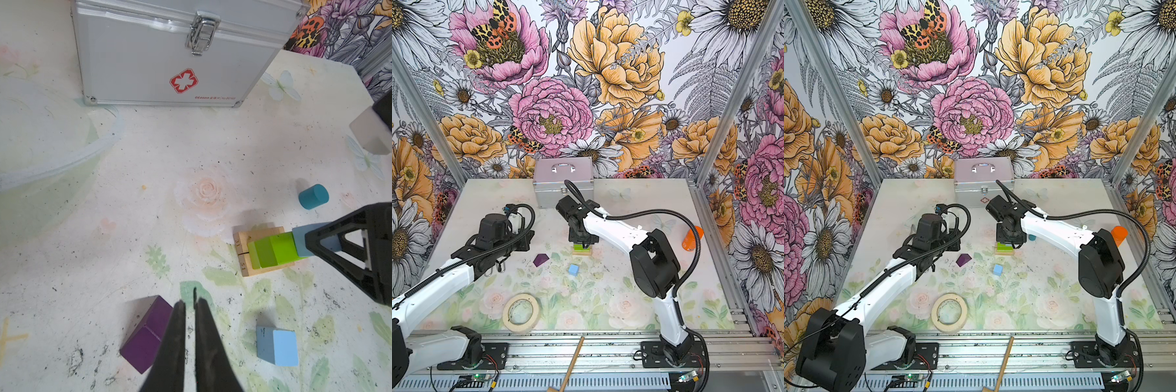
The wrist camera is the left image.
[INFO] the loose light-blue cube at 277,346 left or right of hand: right
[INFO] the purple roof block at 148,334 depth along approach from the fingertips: 59 mm
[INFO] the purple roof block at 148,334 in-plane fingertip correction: left by 37 mm; down by 107 mm
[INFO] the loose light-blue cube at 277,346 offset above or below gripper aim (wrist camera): down by 151 mm
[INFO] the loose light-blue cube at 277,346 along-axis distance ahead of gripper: 73 mm
